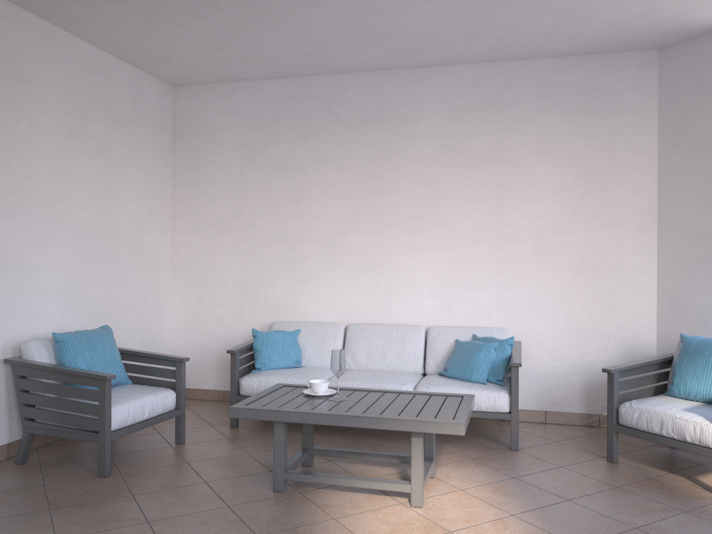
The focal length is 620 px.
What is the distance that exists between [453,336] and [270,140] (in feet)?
7.72

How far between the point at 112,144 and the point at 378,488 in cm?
340

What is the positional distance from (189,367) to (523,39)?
3972 millimetres

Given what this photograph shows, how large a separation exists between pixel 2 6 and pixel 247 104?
82.8 inches

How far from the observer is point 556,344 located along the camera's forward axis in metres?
4.87

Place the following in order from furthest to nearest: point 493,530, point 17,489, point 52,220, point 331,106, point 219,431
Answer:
point 331,106 → point 219,431 → point 52,220 → point 17,489 → point 493,530

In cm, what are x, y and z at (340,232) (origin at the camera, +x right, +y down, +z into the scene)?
(-14, -30, 533)

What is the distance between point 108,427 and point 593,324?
11.6 ft

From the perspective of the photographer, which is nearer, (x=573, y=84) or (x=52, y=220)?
(x=52, y=220)

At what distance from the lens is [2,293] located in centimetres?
387

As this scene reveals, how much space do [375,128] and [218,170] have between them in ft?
4.90

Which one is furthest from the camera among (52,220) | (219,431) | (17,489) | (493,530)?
(219,431)

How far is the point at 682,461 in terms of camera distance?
13.0 ft

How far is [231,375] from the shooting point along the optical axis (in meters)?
4.70

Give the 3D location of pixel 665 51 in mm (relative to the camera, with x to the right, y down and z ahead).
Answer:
(2323, -1617, 4634)

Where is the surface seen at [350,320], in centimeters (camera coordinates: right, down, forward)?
(-4, 46, 530)

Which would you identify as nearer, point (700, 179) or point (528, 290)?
point (700, 179)

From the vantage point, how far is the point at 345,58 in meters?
4.94

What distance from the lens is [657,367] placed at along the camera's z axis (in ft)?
13.7

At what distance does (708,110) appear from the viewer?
14.3ft

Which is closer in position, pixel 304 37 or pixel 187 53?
pixel 304 37

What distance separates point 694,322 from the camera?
443 cm

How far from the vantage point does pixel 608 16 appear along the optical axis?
13.4 ft
